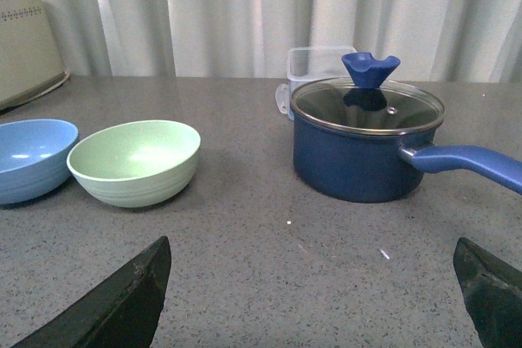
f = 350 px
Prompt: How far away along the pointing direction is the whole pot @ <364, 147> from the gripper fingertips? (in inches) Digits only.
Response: 8.9

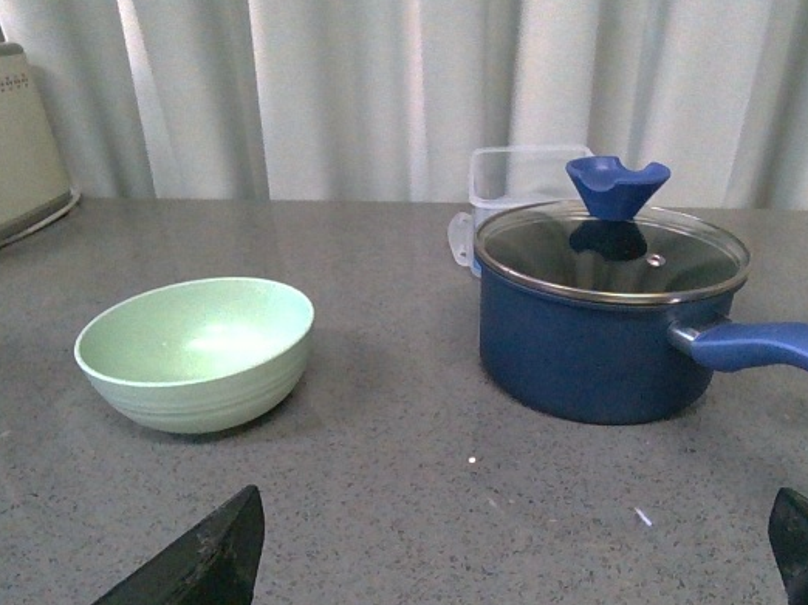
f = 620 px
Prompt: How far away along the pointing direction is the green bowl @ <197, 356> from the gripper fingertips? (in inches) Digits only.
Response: 11.6

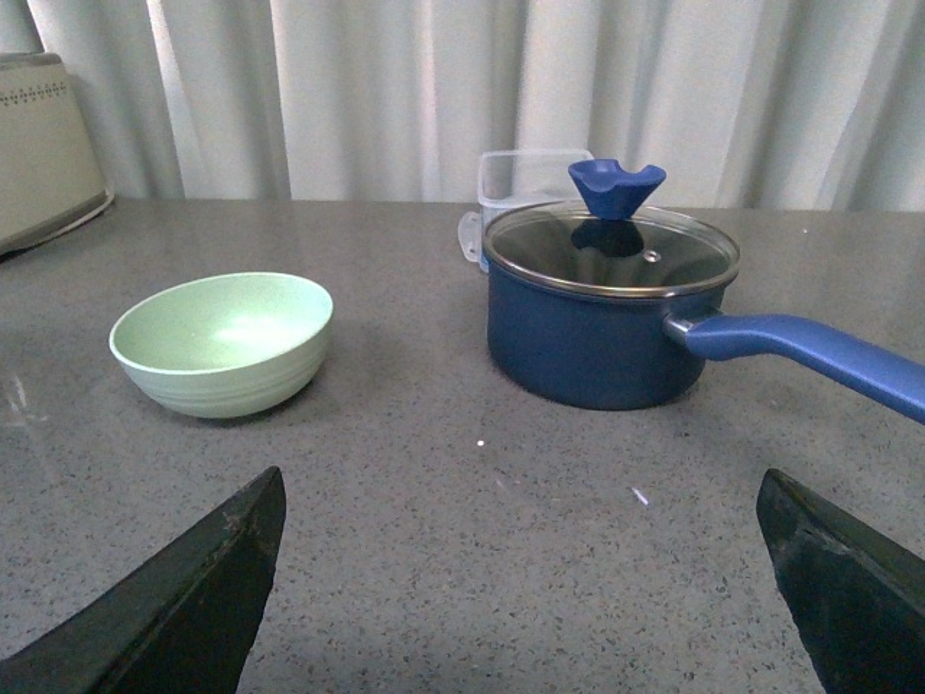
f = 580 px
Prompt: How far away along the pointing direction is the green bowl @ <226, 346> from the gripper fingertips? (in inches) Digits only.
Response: 11.6

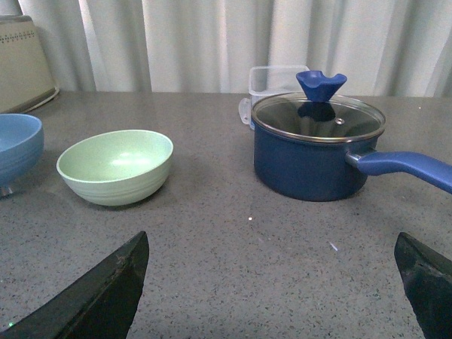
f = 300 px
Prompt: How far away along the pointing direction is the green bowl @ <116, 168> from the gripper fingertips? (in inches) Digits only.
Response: 11.6

